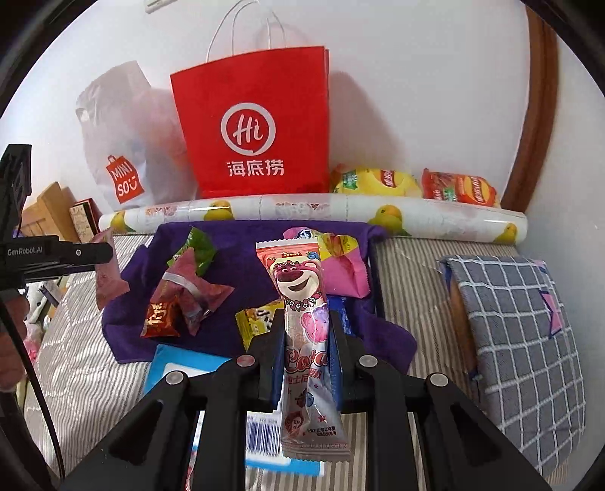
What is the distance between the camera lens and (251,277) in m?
0.298

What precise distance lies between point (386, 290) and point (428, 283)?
65 millimetres

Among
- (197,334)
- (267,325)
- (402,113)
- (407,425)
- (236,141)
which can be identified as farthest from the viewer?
(402,113)

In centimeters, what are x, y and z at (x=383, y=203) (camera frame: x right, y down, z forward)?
(10.7, -7.6, 31.0)

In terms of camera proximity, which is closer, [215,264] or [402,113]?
[215,264]

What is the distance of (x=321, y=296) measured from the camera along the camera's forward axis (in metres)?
0.111

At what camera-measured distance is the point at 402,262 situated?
0.315 meters

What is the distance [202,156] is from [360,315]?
332mm

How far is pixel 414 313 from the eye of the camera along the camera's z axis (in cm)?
25.7

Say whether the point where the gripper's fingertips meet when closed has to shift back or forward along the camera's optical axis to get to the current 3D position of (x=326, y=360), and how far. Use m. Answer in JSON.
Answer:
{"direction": "back", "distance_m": 0.035}

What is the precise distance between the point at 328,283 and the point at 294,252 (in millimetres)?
122

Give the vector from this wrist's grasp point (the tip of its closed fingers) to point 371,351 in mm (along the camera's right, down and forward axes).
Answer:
(57, 49, 65)

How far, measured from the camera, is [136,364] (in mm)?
206

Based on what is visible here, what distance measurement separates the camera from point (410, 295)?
275mm

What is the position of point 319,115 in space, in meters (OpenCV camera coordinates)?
(0.016, -0.190, 0.270)

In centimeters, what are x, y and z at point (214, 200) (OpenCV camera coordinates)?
(-14.2, -8.6, 33.0)

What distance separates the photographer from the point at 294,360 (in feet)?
0.310

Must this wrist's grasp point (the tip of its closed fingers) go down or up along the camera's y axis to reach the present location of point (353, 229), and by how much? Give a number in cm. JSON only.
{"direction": "up", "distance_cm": 7.5}

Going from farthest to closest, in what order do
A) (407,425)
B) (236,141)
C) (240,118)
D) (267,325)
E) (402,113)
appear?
(402,113) → (236,141) → (240,118) → (267,325) → (407,425)

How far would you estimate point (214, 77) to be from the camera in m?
0.229

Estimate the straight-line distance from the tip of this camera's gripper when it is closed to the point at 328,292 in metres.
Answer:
0.124

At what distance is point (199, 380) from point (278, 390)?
2.9cm

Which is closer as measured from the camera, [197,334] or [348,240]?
[197,334]

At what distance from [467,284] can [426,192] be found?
221 mm

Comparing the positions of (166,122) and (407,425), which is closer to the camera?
(407,425)

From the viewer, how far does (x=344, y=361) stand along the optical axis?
77 mm

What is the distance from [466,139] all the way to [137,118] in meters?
0.621
